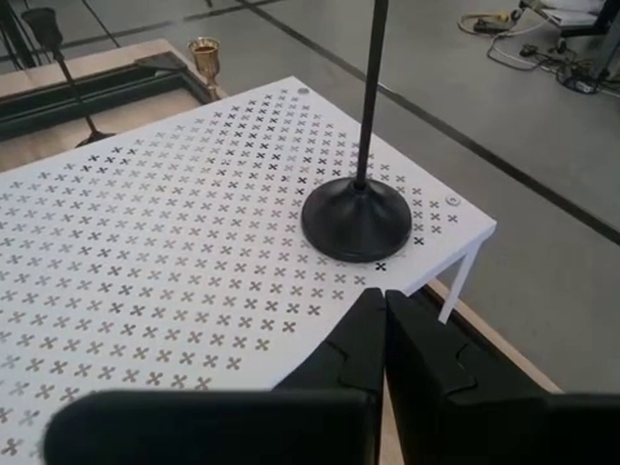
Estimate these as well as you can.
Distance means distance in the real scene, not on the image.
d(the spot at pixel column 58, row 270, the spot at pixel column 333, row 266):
15.1 cm.
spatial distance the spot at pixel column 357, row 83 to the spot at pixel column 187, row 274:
237.2 cm.
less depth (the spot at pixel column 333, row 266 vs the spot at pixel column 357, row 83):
The spot at pixel column 333, row 266.
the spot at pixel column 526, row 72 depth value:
253.0 cm.
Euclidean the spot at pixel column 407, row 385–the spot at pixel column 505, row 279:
152.9 cm.
